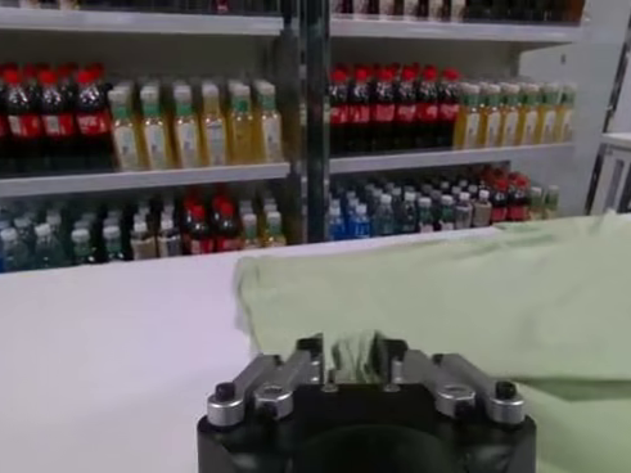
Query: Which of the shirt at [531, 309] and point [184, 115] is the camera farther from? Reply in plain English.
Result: For the shirt at [531, 309] versus point [184, 115], the deeper object is point [184, 115].
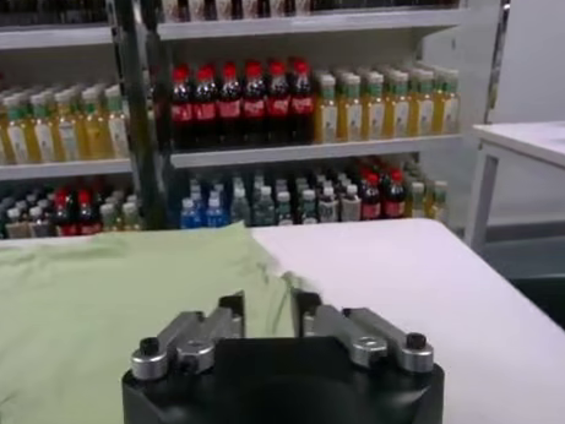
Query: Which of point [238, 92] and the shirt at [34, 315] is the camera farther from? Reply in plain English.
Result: For point [238, 92] versus the shirt at [34, 315], the deeper object is point [238, 92].
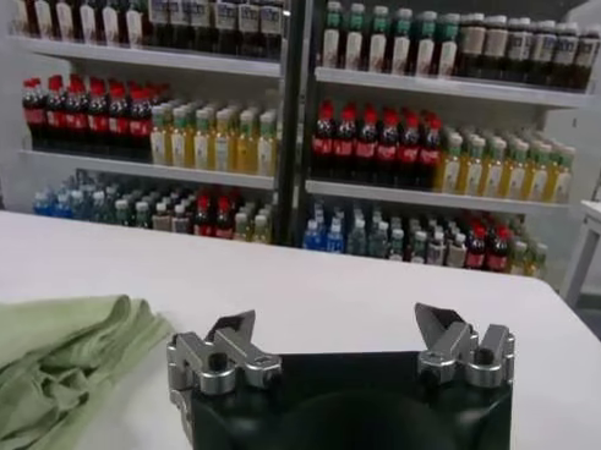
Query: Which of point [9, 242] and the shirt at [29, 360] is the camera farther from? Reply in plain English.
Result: For point [9, 242] versus the shirt at [29, 360], the deeper object is point [9, 242].
